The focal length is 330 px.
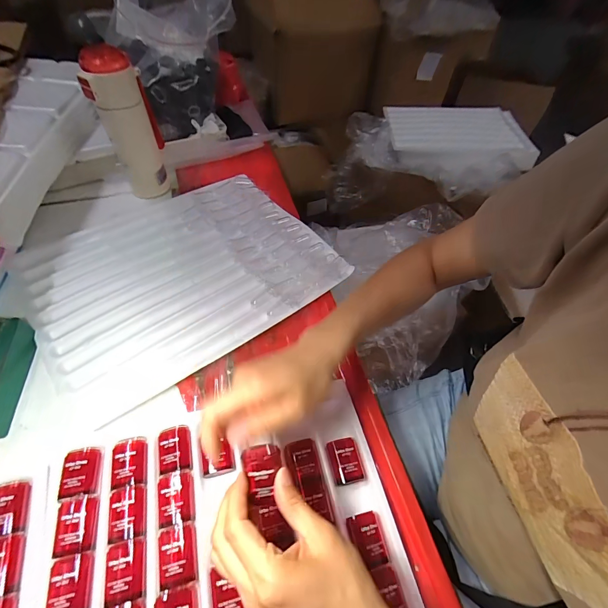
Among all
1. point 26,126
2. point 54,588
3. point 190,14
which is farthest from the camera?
point 190,14

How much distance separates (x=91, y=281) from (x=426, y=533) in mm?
505

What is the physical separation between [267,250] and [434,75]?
137.9 centimetres

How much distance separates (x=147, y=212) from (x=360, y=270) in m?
0.450

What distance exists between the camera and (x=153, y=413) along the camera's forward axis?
359 mm

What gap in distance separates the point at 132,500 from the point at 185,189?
0.517 m

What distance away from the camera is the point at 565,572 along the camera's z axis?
0.762 ft

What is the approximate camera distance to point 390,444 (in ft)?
1.234

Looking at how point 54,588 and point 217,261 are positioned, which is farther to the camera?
point 217,261

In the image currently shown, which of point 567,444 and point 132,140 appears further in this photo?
point 132,140

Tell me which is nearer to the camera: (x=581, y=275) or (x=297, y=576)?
(x=297, y=576)

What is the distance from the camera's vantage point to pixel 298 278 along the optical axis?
0.466 m

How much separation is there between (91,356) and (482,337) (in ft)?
2.927

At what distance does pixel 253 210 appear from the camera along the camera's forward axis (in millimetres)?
559

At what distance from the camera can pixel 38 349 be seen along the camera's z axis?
15.69 inches

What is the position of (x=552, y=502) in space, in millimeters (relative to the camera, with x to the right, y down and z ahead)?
(176, 140, 236)

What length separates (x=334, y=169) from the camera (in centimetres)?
120.7

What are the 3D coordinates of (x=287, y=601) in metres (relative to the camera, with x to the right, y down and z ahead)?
(-0.010, 0.174, 0.195)

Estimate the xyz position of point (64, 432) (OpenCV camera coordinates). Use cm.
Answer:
(-24.7, 13.3, 34.4)

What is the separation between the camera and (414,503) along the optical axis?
0.333 m

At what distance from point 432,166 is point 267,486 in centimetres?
101.5

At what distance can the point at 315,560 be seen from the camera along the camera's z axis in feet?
0.705

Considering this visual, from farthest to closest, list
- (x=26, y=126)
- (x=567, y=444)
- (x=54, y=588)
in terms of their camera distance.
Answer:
(x=26, y=126)
(x=54, y=588)
(x=567, y=444)
